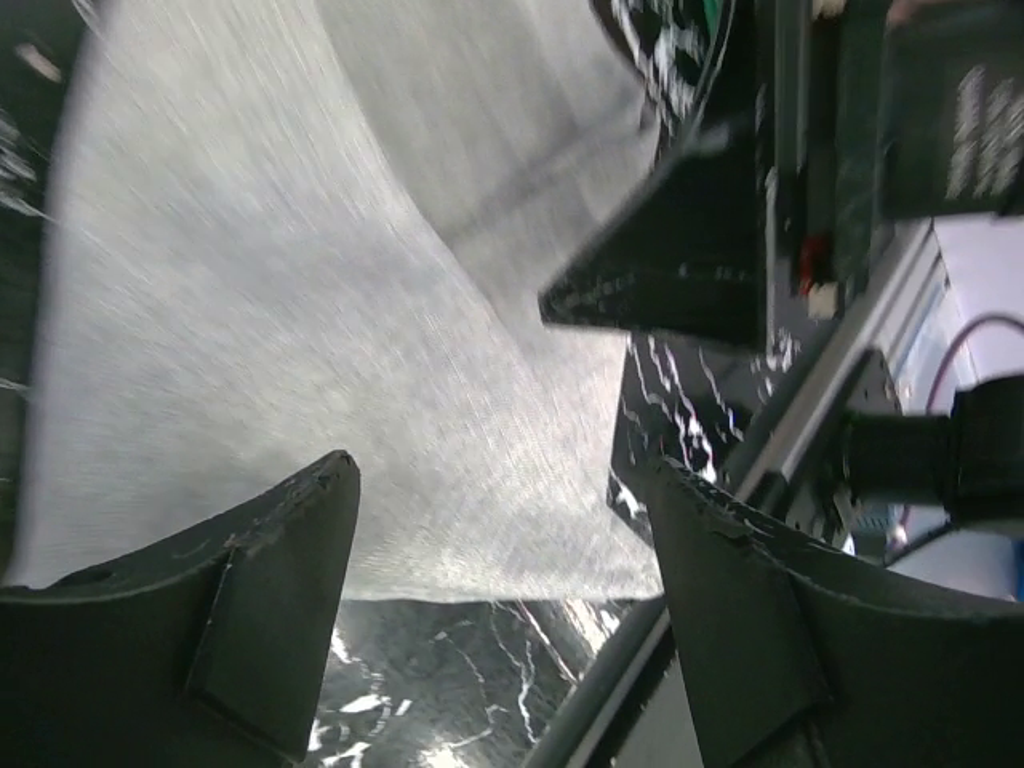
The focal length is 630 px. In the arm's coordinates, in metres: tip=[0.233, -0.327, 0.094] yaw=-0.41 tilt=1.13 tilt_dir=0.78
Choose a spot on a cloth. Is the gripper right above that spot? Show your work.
Cloth: at (317, 207)
Where the gripper would land: (351, 468)
Gap right in the picture ~ -0.018 m
Gap up in the picture ~ 0.089 m
Picture right, in the arm's axes = (cos(yaw), sin(yaw)) = (cos(-0.41), sin(-0.41)) = (0.917, -0.399)
Picture up, in the arm's axes = (-sin(yaw), cos(yaw)) = (0.399, 0.917)
Move = gap right * picture right + gap up * picture up = -0.018 * (0.917, -0.399) + 0.089 * (0.399, 0.917) = (0.019, 0.089) m
Target = tip + move = (0.233, -0.327) + (0.019, 0.089) = (0.252, -0.238) m
Length of the move = sqrt(0.019**2 + 0.089**2) = 0.091 m
Lined up (within 0.02 m)? 0.091 >= 0.02, so no
